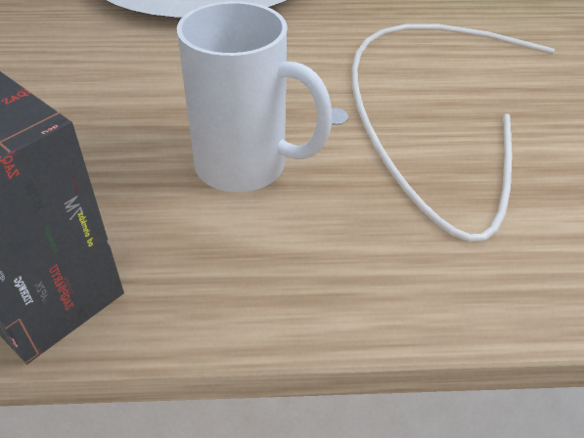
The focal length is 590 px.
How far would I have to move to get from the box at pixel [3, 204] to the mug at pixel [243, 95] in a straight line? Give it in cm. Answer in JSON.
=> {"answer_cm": 16.2}
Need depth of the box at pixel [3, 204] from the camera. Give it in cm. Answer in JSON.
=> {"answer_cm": 26.3}
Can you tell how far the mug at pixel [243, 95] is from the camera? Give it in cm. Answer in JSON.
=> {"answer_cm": 37.0}
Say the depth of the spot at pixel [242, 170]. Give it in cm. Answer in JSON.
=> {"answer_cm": 41.4}
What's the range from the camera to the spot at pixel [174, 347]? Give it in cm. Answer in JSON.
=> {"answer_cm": 33.7}
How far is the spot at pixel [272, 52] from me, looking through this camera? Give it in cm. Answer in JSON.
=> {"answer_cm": 36.1}
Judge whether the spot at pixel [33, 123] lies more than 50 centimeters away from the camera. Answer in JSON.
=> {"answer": false}
